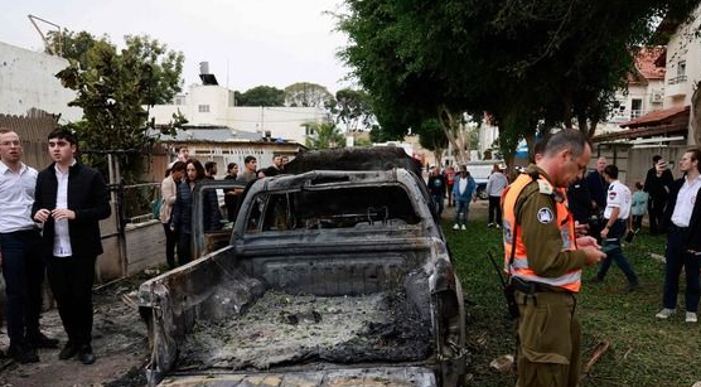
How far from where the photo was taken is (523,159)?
30.7 m

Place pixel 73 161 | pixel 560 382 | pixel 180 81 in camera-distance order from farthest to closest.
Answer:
pixel 180 81, pixel 73 161, pixel 560 382

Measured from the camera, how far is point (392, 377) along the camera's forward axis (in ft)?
9.46

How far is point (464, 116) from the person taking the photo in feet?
98.1

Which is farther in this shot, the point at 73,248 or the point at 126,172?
the point at 126,172

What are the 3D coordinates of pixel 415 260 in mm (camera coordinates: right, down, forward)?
(530, 544, 4344)

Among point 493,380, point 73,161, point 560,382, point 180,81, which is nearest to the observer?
point 560,382

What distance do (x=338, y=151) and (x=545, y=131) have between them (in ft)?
33.0

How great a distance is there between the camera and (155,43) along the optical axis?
32.4m

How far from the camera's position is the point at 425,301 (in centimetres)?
368

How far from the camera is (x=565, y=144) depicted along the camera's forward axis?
2.86m

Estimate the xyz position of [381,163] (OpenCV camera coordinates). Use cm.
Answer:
(42, -41, 719)

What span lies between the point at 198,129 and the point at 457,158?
14.7m

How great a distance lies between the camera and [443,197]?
15.3m

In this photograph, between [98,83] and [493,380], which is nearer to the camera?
[493,380]

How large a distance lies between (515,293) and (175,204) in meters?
5.46

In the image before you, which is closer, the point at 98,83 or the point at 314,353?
the point at 314,353

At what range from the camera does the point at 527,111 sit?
12.8m

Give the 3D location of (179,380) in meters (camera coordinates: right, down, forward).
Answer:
(-0.96, 1.05, 3.05)

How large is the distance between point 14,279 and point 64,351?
2.54ft

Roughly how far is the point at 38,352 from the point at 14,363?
0.29 m

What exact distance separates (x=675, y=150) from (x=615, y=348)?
452 inches

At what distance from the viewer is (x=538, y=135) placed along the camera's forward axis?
16.4m
